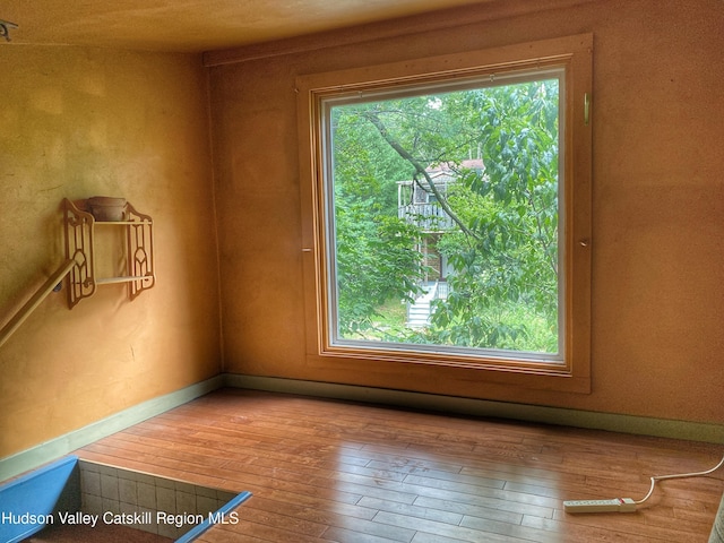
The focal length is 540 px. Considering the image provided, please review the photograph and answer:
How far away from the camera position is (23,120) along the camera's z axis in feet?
9.30

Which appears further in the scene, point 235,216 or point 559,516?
point 235,216

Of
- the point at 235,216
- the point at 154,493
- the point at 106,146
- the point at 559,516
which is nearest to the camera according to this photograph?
the point at 559,516

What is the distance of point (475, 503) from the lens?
2334 millimetres

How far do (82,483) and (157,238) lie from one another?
5.13ft

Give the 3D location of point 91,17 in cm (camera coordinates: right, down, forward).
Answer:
(-132, -124, 265)

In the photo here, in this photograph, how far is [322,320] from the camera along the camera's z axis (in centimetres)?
388

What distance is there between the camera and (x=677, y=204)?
9.45ft

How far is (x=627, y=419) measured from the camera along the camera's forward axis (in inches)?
120

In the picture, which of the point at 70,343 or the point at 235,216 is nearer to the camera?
the point at 70,343

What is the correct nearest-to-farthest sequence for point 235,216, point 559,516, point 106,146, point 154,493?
point 559,516
point 154,493
point 106,146
point 235,216

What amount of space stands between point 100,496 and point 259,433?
2.88 feet

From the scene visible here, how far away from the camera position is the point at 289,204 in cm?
389

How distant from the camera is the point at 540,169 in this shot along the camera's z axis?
10.6 feet

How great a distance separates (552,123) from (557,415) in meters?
1.71

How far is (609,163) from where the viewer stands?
2.99 m

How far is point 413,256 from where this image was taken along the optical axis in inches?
144

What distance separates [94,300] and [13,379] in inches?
24.6

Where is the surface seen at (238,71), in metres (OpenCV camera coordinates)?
(-0.90, -1.46, 3.96)

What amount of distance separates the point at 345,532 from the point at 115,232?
7.54 feet

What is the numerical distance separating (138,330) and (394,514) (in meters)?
2.13

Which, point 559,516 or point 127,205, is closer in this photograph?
point 559,516

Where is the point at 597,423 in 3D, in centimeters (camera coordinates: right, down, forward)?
(135, 87, 312)
